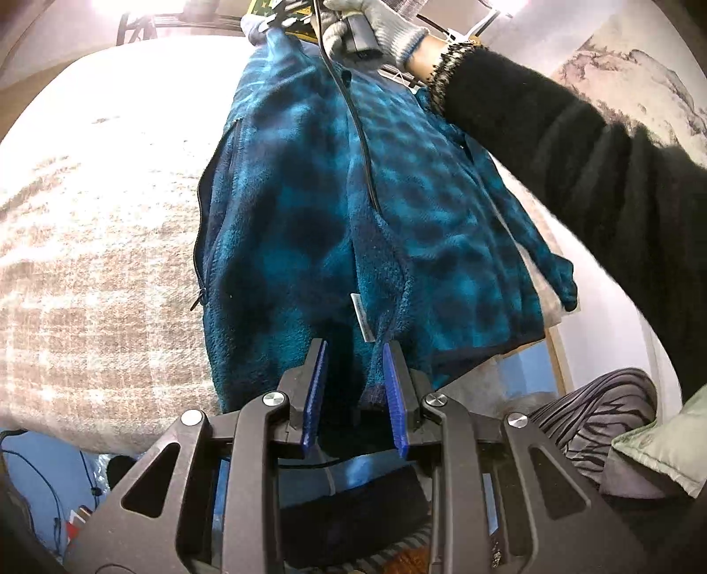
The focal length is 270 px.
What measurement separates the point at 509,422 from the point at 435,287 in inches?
7.27

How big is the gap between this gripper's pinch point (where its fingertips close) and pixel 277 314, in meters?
0.045

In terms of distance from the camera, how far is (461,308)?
247mm

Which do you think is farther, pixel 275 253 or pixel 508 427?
pixel 275 253

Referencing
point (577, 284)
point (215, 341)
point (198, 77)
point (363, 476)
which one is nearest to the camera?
point (215, 341)

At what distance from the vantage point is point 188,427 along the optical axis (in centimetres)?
6.1

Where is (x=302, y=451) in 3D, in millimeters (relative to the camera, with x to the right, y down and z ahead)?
(-15, 48, 65)

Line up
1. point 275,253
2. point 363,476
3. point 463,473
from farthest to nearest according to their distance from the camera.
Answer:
point 363,476, point 275,253, point 463,473

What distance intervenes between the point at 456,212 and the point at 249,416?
12.77 inches

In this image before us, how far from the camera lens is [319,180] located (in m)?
0.191

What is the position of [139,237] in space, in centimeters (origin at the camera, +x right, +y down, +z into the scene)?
(-15.4, -3.2, 14.7)

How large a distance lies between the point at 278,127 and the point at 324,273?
12.3 centimetres

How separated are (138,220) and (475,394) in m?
0.795

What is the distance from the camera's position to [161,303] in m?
0.141

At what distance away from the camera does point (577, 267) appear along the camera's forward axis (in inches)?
37.28

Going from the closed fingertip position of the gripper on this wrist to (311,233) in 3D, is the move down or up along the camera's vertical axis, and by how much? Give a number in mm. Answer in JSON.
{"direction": "up", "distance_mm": 66}

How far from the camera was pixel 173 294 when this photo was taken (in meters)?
0.147

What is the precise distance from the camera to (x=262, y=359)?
125 mm

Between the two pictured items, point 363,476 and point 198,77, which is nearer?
point 198,77

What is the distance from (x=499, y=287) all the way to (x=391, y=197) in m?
0.168

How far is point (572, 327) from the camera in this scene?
97.8 centimetres

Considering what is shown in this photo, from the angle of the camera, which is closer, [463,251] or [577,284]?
[463,251]

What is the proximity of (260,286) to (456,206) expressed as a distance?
28.1 cm

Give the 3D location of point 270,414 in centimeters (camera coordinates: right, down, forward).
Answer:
(-2.5, 3.9, 7.1)

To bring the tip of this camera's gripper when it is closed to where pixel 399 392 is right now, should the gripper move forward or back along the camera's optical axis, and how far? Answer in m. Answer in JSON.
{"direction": "back", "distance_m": 0.047}

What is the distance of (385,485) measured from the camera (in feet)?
1.130

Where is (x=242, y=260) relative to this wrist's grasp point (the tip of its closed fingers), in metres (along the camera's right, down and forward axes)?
(-0.059, -0.046, 0.003)
